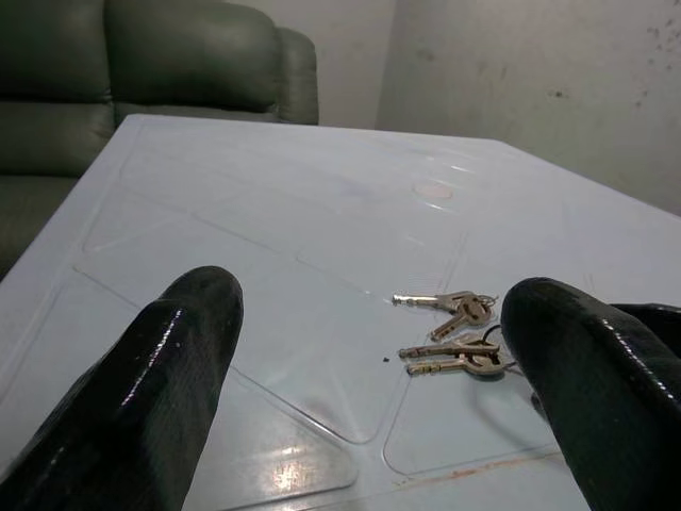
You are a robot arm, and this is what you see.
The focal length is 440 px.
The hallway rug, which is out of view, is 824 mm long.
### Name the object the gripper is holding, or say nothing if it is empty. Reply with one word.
nothing

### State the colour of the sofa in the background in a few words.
dark green

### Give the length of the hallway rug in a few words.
824 mm

### Give the depth of the keys at (474, 311) relative to the camera. Give it in centimetres.
28cm

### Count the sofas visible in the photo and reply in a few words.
one sofa

